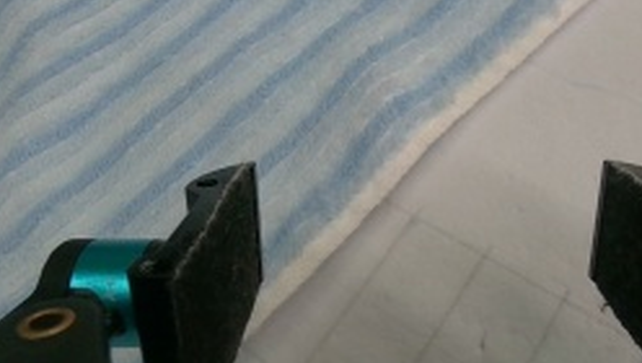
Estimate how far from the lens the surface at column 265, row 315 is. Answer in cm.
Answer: 12.8 cm from the camera.
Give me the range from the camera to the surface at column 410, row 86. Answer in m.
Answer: The camera is 0.158 m from the surface at column 410, row 86.
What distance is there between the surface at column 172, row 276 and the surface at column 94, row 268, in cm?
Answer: Roughly 1.6 cm in a straight line.
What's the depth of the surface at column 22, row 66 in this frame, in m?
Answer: It's about 0.187 m away.
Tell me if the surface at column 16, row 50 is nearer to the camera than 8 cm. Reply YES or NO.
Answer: NO
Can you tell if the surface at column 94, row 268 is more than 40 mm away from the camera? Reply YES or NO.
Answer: YES
